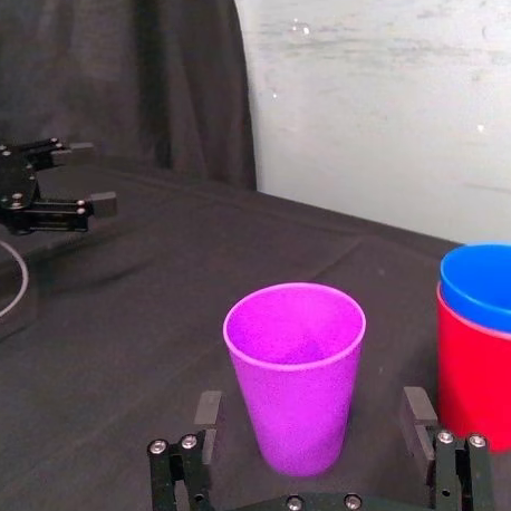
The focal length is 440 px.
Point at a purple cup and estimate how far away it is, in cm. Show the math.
Location: (293, 335)
Edges: (269, 463), (302, 283)
Apparent size = √((302 - 269)² + (463 - 283)²) = 183 px
True size ≈ 9.3 cm
Depth = focal length · true size / apparent size = 440 · 9.3 / 183 = 22.4 cm
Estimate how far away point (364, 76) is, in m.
0.729
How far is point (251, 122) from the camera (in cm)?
87.4
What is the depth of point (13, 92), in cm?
70.5
